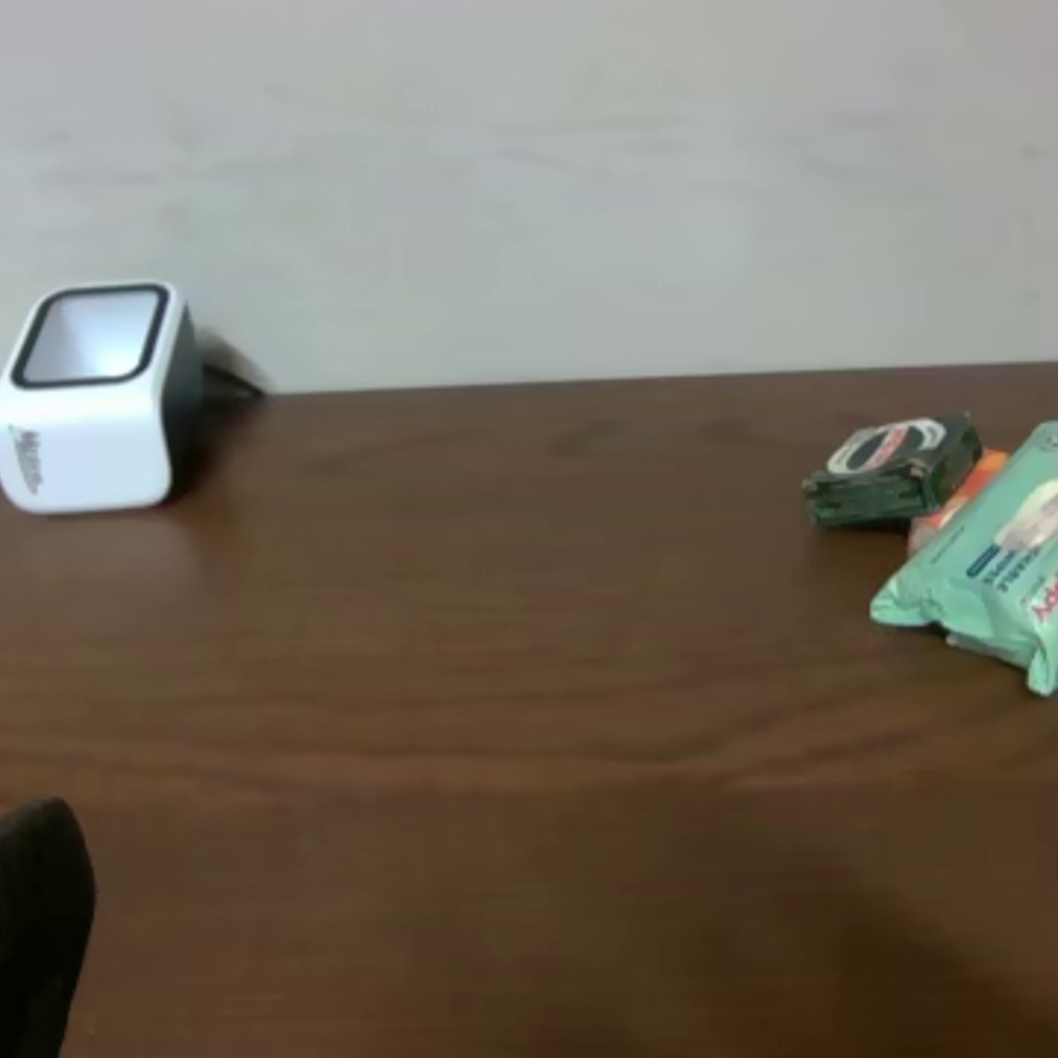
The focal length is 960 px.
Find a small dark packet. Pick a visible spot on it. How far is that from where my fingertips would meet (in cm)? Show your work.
Where the fingertips would meet: pixel (553, 874), depth ≈ 9.5 cm
Small dark packet: pixel (900, 465), depth ≈ 42.4 cm
Forward = object depth - fingertip depth = 42.4 - 9.5 = 32.9 cm
Right of the fingertips ≈ 15.4 cm
Down from the fingertips ≈ -6.1 cm
Straight-line distance = √(forward² + right² + down²) = √(32.9² + 15.4² + (-6.1)²) = 36.8 cm
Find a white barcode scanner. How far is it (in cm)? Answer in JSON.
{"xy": [104, 377], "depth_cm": 47.9}
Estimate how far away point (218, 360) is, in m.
0.602
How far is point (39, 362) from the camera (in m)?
0.490
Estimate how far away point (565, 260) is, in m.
0.564
